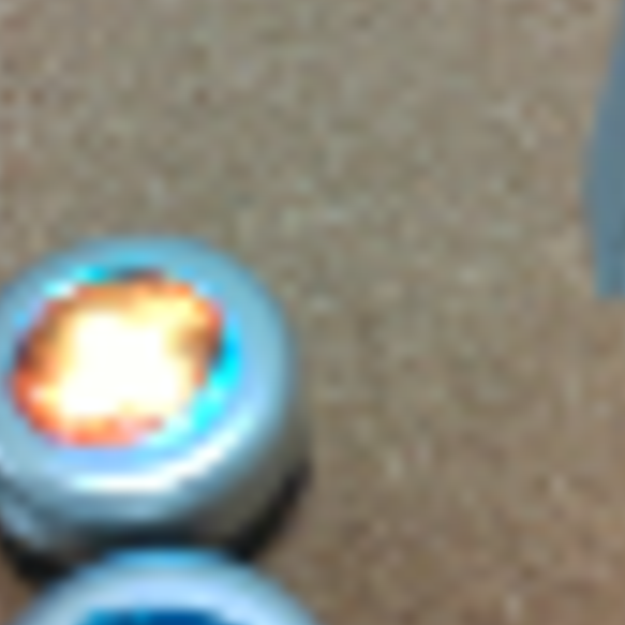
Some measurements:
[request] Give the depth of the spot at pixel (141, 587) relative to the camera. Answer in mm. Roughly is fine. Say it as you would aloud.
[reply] Two hundred seventy-one millimetres.
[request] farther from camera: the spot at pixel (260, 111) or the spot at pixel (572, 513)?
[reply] The spot at pixel (260, 111).
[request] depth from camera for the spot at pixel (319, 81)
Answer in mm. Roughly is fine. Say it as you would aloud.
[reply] Four hundred one millimetres.
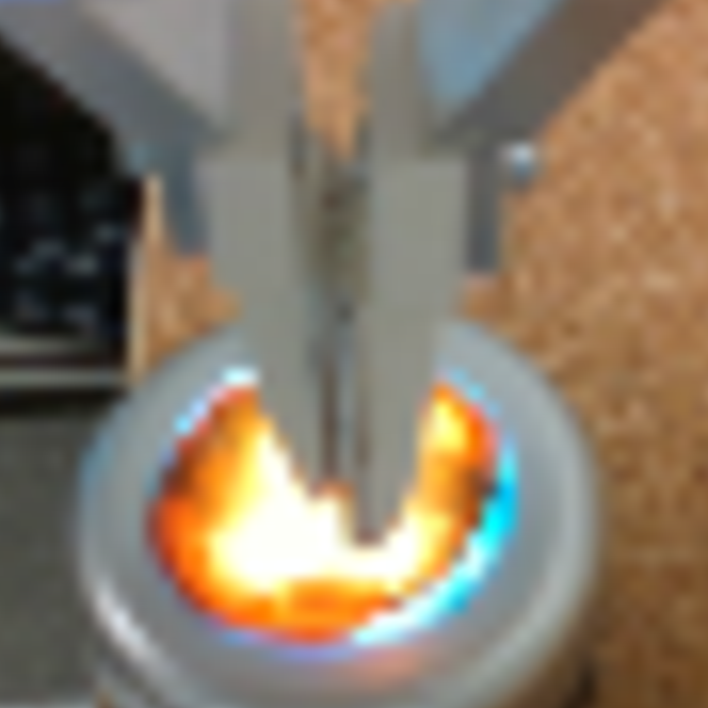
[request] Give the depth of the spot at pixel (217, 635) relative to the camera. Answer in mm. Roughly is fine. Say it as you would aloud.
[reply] One hundred ninety-five millimetres.
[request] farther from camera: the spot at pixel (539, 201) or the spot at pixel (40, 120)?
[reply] The spot at pixel (40, 120).
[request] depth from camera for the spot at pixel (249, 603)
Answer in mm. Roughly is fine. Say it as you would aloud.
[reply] One hundred ninety-five millimetres.
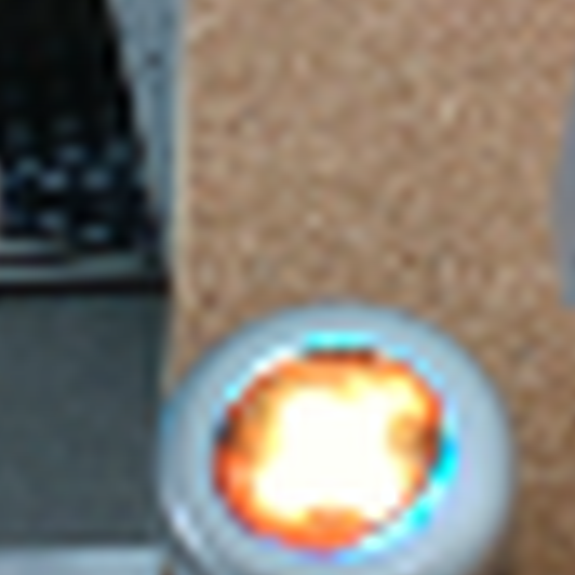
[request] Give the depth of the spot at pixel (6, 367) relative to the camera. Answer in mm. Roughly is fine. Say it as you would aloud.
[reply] One thousand eight hundred thirty-four millimetres.
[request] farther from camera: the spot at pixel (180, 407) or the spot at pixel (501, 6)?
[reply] The spot at pixel (501, 6).
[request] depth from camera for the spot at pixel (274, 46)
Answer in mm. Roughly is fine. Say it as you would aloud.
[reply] Three hundred sixty-eight millimetres.
